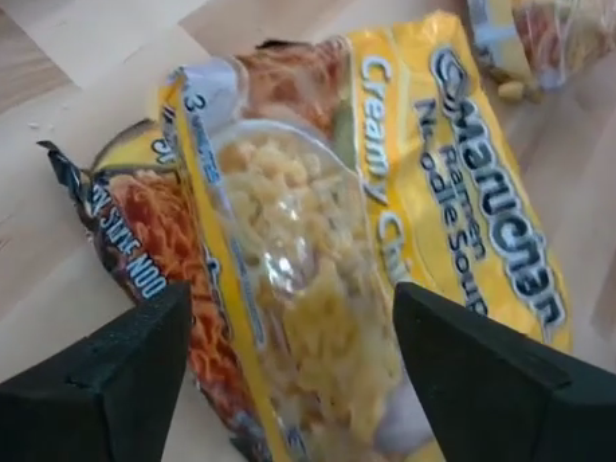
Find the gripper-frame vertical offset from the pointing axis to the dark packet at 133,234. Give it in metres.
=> Approximately 0.010 m up.
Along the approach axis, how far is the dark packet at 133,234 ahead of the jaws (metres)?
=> 0.019 m in the pointing direction.
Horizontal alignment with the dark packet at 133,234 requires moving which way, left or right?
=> I'd say left.
